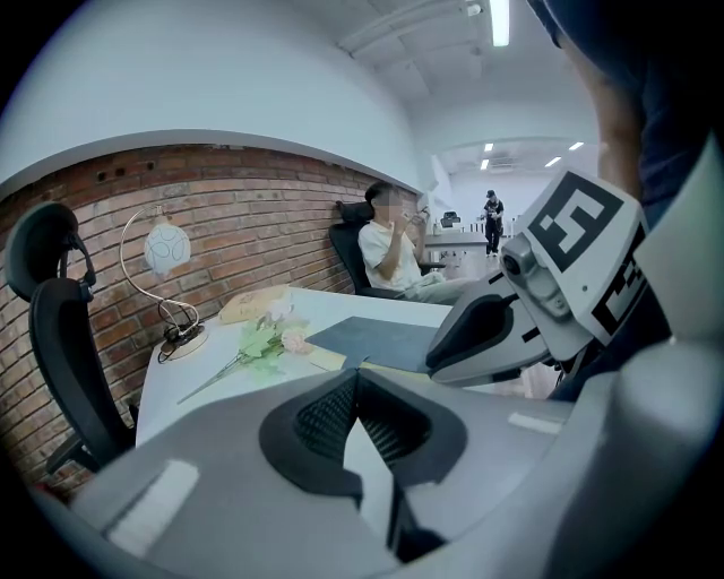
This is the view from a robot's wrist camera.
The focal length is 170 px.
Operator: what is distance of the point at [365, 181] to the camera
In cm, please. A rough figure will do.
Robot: The point at [365, 181] sits about 137 cm away.
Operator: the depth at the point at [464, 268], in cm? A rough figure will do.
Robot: Maybe 299 cm.
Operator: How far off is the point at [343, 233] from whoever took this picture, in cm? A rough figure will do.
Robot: Looks like 104 cm.
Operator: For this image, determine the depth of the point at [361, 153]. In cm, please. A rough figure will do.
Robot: Close to 108 cm.
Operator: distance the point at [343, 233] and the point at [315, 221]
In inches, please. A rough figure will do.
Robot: About 8 in, straight-line.
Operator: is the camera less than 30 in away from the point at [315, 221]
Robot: no
